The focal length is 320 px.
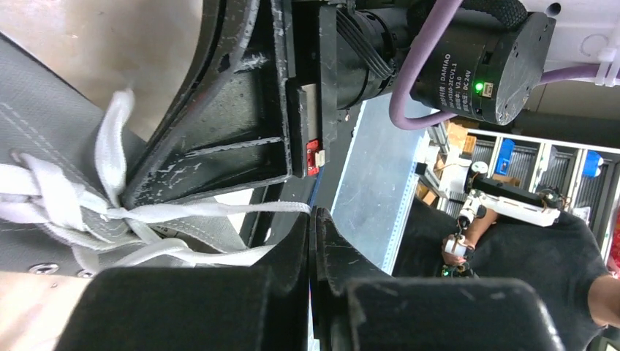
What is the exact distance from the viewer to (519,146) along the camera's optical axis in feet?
11.271

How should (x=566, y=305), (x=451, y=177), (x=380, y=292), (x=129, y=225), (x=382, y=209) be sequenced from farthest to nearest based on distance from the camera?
(x=451, y=177) > (x=566, y=305) > (x=382, y=209) > (x=129, y=225) > (x=380, y=292)

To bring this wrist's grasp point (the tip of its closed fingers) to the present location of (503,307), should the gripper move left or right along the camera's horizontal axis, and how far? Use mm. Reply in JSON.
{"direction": "right", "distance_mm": 19}

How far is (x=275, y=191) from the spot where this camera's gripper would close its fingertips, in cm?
17.9

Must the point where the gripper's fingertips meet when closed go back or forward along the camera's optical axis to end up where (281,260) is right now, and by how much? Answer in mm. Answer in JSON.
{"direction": "back", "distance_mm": 64}

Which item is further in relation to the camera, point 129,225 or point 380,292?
point 129,225

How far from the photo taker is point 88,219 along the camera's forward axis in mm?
113

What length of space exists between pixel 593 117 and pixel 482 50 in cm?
445.4

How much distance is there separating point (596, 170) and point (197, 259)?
401.7cm

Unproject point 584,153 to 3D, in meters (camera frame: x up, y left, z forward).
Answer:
(0.215, -2.665, 3.089)

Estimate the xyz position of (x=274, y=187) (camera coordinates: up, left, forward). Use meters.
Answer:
(-0.012, 0.042, 0.324)

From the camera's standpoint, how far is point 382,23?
0.187m

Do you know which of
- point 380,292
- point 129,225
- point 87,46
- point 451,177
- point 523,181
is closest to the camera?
point 380,292

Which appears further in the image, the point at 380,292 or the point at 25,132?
the point at 25,132

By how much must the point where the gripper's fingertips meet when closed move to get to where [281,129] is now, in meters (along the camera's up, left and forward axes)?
(0.043, 0.017, 0.013)

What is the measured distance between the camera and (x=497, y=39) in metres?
0.148

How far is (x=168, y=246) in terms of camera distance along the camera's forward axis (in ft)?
0.474

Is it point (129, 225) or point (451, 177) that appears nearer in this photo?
point (129, 225)

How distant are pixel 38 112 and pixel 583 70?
27.2 cm

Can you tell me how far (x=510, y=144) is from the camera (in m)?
3.488

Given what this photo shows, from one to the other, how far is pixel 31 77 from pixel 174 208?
2.84 inches

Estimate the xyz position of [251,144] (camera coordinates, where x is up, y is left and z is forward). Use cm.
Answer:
(1.6, 3.2, 16.0)

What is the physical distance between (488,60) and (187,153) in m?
0.152

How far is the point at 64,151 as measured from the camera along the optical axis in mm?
120

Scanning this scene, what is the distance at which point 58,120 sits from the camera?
120mm

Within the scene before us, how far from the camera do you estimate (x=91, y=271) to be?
12.8cm
